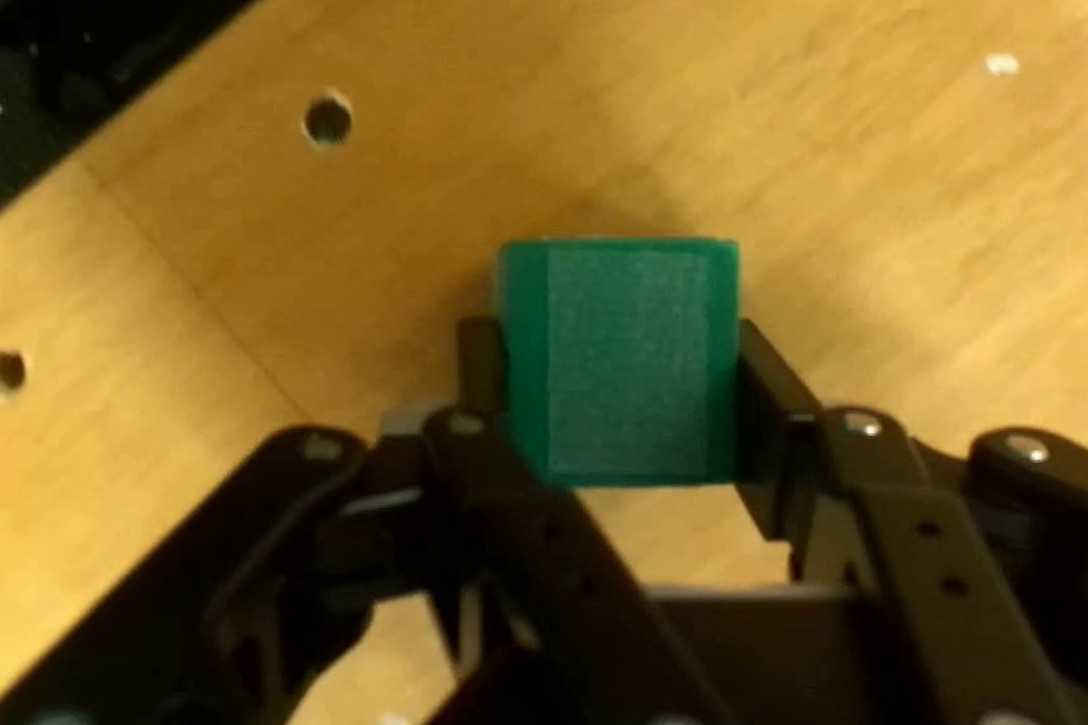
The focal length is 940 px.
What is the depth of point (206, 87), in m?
0.179
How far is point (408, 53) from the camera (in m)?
0.179
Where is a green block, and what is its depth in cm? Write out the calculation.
Location: (615, 306)
Edge pixels: (617, 241), (617, 485)
Size in the image = 485 - 241 = 244 px
True size ≈ 3.9 cm
Depth = focal length · true size / size in the image = 940 · 3.9 / 244 = 15.0 cm
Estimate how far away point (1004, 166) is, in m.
0.183
